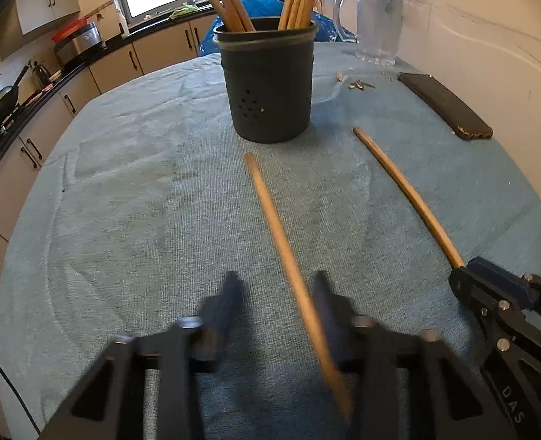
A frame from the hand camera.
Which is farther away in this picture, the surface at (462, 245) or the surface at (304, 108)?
The surface at (304, 108).
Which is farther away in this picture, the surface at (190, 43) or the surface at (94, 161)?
The surface at (190, 43).
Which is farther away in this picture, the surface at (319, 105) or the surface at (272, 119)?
The surface at (319, 105).
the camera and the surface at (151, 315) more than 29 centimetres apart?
Nope.
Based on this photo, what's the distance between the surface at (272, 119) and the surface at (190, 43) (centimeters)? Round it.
Around 131 centimetres.
